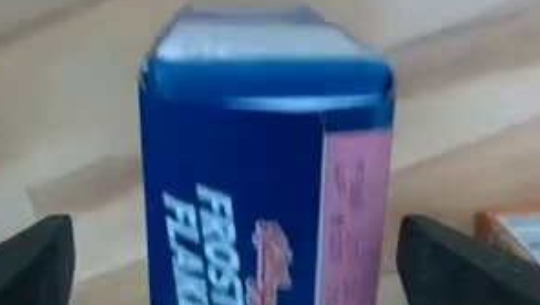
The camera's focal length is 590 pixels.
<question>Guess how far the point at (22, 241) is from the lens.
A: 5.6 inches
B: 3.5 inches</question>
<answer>B</answer>
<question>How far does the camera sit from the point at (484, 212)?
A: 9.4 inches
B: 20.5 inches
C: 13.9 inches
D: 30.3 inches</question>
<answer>A</answer>
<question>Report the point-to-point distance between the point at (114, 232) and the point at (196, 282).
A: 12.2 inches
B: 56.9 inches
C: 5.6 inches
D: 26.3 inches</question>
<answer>C</answer>
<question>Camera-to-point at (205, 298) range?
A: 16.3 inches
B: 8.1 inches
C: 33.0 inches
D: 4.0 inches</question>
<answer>D</answer>
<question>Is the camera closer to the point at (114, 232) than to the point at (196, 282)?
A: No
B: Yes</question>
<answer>A</answer>
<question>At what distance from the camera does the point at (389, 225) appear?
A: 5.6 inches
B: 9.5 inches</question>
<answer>B</answer>
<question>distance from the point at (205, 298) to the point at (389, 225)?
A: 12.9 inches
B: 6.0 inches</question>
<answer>B</answer>
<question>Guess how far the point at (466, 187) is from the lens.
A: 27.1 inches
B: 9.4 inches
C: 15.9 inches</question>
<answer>B</answer>
